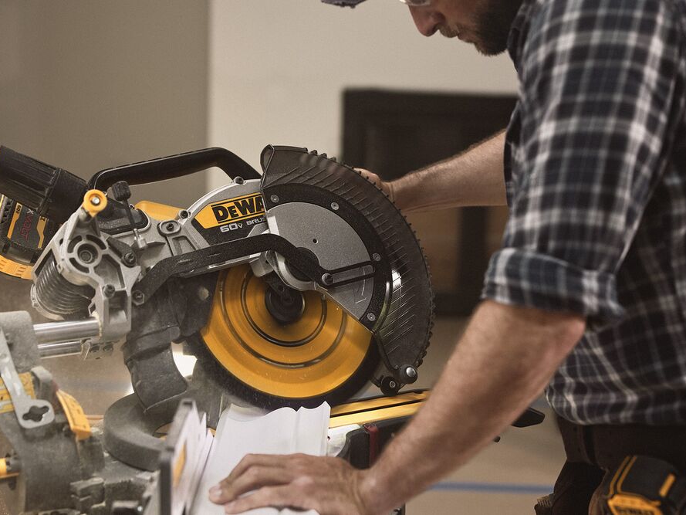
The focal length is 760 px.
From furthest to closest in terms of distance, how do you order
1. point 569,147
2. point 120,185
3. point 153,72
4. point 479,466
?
point 153,72 → point 479,466 → point 120,185 → point 569,147

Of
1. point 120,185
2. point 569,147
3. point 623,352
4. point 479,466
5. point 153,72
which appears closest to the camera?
point 569,147

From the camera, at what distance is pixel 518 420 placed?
1.74 m

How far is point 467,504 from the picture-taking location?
2783 millimetres

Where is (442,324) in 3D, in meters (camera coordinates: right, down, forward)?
(0.56, 0.37, 4.22)

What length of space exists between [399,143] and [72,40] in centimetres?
181

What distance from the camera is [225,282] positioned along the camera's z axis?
1.61 meters

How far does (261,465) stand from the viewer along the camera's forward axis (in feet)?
3.66

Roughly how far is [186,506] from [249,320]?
57 centimetres

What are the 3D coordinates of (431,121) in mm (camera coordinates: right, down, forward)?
(498, -763, 4242)

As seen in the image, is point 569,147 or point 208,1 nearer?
point 569,147

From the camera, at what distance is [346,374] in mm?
1681

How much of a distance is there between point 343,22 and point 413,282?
91.8 inches

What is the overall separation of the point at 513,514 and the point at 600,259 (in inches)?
83.2

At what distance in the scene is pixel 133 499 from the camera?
4.15ft

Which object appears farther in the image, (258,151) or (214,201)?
(258,151)

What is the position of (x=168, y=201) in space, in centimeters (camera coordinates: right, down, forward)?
(-71, -23, 307)

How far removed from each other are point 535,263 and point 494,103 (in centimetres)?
343

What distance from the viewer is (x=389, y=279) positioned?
1646 millimetres

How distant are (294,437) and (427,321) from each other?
422mm

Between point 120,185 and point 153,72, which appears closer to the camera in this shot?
point 120,185

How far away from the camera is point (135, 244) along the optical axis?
4.97ft

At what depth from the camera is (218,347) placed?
5.24 ft
